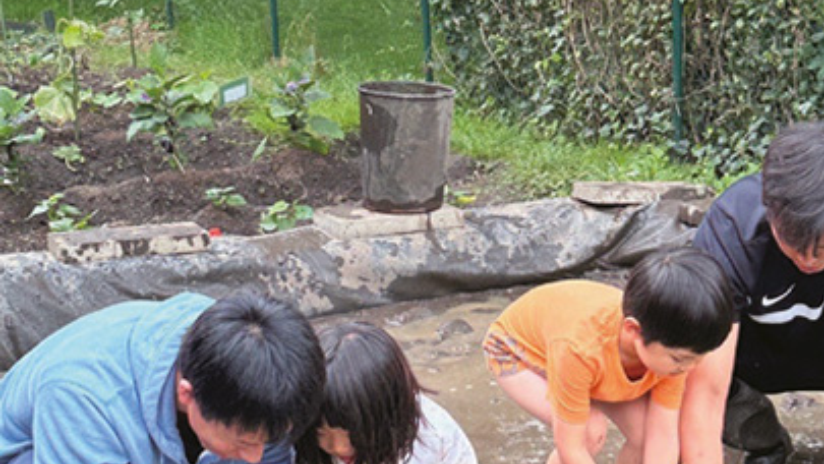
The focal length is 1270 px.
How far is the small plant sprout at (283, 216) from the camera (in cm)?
573.0
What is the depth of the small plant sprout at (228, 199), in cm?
591.4
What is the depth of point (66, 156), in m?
6.625
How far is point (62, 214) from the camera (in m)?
5.656
